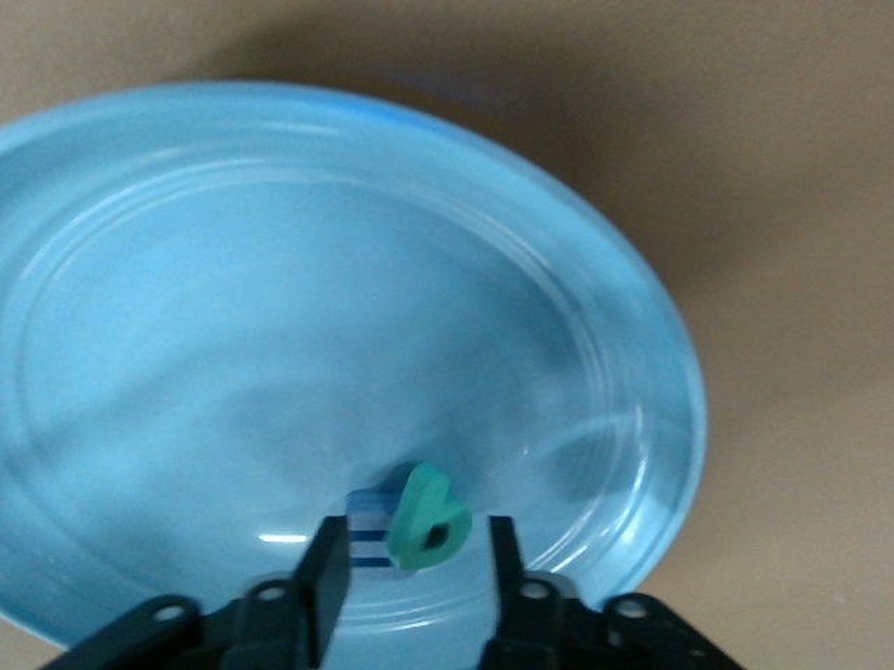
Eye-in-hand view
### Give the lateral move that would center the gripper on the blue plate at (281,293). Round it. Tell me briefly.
Approximately 3 centimeters to the left.

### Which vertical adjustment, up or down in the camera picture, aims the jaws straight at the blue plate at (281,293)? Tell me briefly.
Up.

